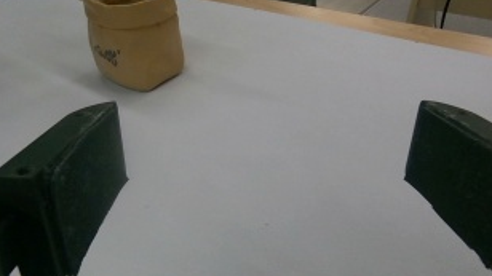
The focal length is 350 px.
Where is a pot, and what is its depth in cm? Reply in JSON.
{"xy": [134, 29], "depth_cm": 26.8}
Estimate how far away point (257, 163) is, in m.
0.23
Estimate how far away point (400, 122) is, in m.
0.26
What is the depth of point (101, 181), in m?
0.09
